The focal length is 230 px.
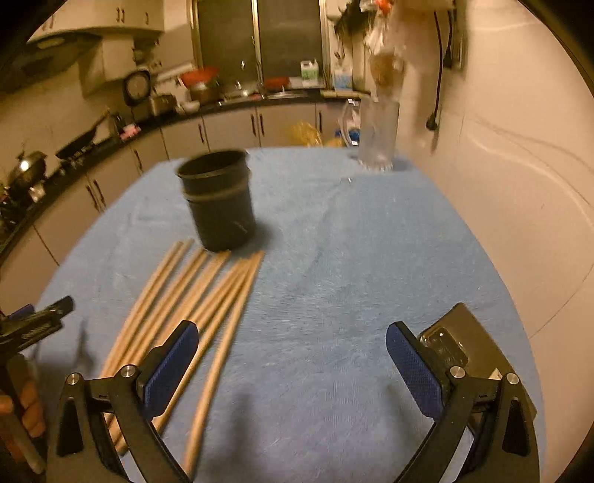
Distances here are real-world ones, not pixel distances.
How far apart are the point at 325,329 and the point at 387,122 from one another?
1.289 feet

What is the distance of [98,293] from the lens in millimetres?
216

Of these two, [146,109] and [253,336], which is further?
[146,109]

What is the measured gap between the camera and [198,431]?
12.0cm

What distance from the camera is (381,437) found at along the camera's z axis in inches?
4.49

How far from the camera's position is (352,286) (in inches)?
8.52

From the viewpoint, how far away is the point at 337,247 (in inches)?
10.14

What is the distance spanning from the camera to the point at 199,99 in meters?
1.348

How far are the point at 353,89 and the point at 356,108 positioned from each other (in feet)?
4.511

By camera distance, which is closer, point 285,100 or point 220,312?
point 220,312

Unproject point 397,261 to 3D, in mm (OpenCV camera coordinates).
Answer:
(117, 5, 238)

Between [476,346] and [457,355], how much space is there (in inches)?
1.03

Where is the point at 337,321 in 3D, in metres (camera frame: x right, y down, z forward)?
(0.038, 0.056, 0.190)

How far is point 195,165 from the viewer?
0.238m

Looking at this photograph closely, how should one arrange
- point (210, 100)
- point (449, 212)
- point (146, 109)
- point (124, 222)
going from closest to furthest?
1. point (449, 212)
2. point (124, 222)
3. point (146, 109)
4. point (210, 100)

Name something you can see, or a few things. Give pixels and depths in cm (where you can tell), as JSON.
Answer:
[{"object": "chopsticks", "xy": [208, 293], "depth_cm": 21.7}, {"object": "black holder", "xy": [219, 200], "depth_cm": 21.3}, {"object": "dark phone", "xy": [463, 341], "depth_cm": 14.6}, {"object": "clear glass jug", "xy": [378, 137]}]

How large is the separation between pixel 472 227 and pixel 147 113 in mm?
1854

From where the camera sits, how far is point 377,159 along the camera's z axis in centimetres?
41.4
